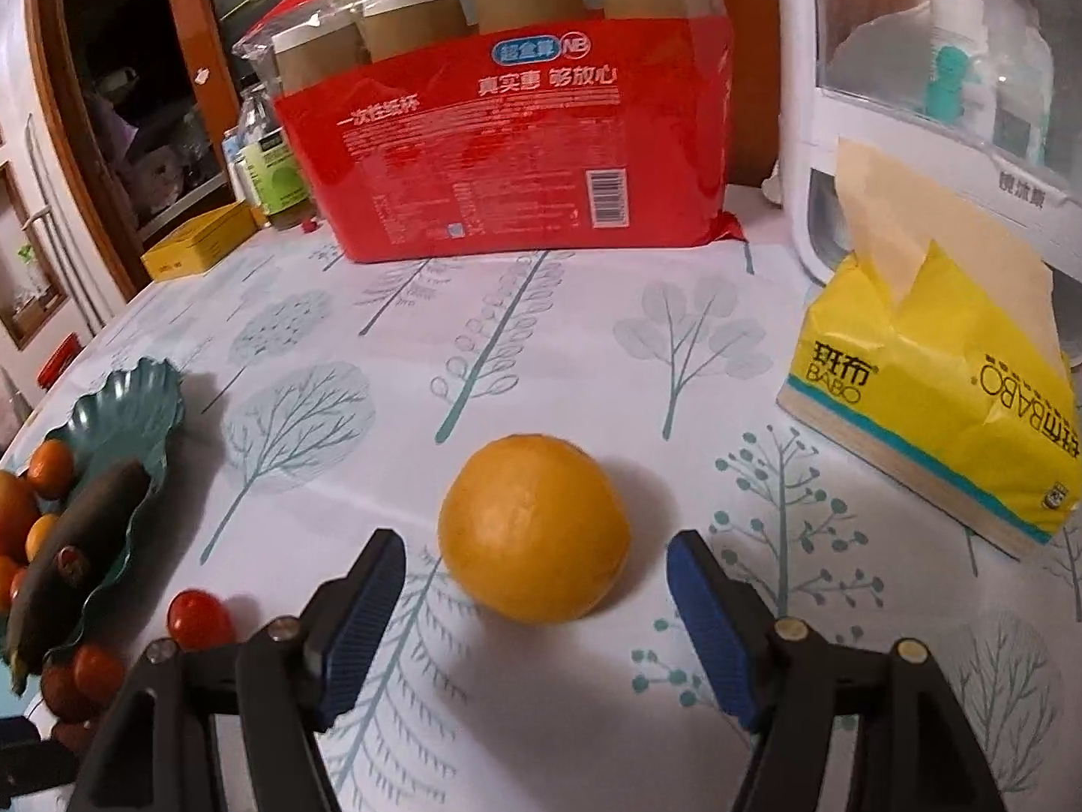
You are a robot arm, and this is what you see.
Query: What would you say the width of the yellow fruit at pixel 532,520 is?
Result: Around 5.0 cm
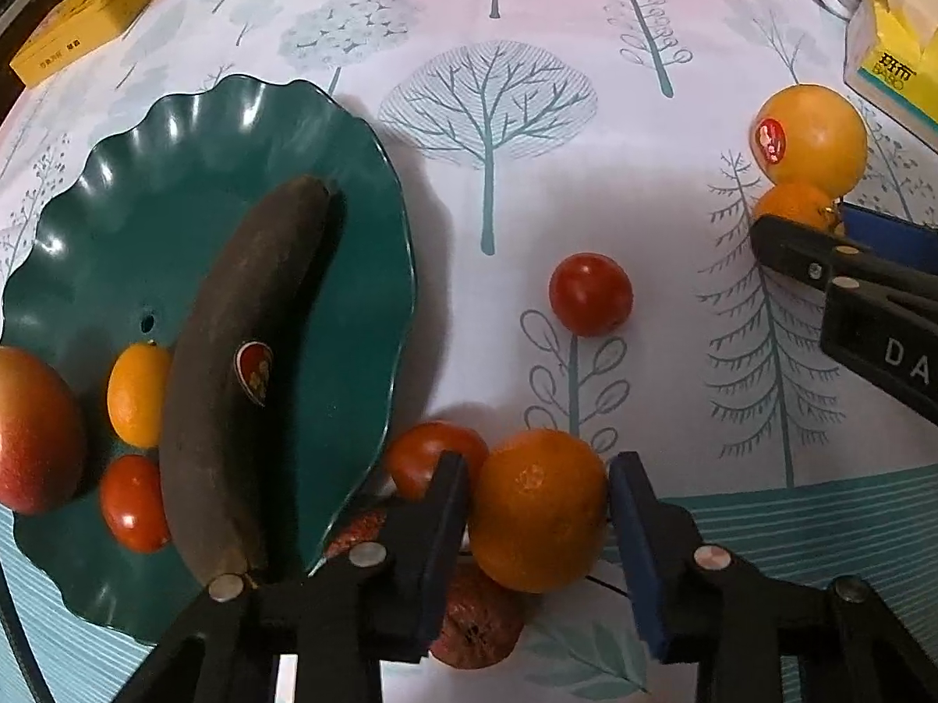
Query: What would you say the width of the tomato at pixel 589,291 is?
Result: Around 2.7 cm
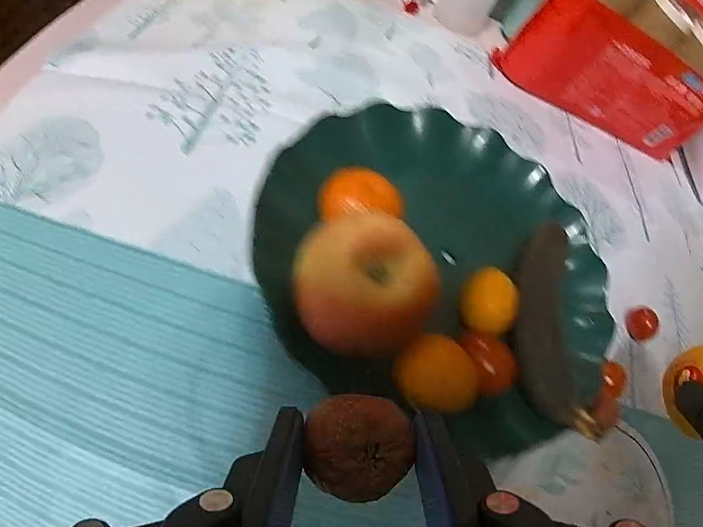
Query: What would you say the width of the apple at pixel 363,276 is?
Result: Around 6.6 cm
